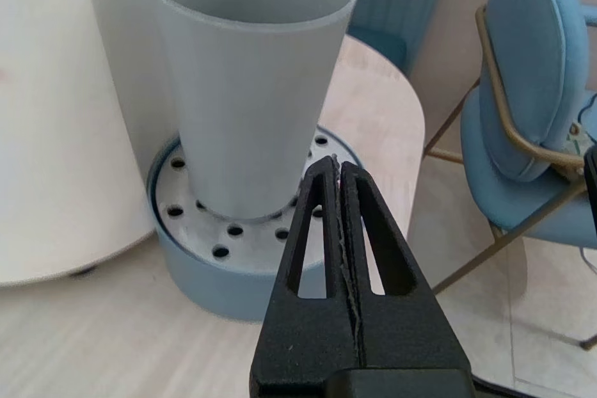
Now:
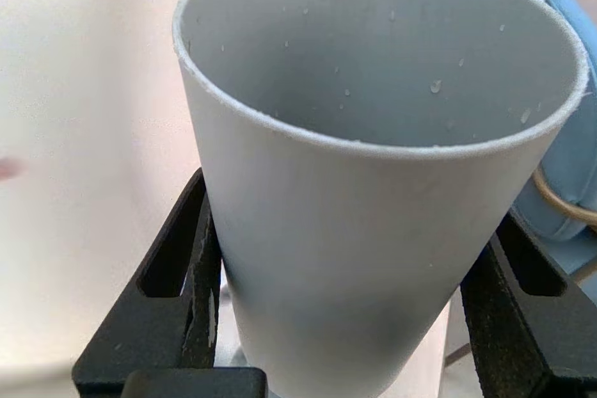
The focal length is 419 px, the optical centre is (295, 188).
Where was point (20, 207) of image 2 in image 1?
[3, 112]
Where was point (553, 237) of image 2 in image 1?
[519, 178]
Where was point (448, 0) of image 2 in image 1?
out of view
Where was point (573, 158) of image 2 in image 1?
[538, 100]
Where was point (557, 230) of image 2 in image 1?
[523, 171]
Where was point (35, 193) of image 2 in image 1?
[16, 98]
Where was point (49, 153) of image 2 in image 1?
[27, 59]
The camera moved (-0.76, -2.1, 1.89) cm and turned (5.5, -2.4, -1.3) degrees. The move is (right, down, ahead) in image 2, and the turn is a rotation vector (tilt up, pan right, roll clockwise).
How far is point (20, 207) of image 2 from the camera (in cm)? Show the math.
Same point in image 1: (3, 112)
Lens distortion: small
Corrected for the turn = (3, 112) rotated by (-5.5, 2.4, 1.3) degrees = (33, 148)
Parallax in y = 148 - 207 = -59 px
Pixels from centre = 148 - 188 = -40 px
Depth = (focal length * move down - pixels from centre * move ahead) / parallax = (419 * (-2.1) - (-40) * 1.89) / (-59) = (-879.9 - (-75.6)) / (-59) = -804.3 / (-59) = 13.6 cm
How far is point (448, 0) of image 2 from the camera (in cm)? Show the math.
Same point in image 1: out of view, so can't triangulate
Depth: about 9.5 cm
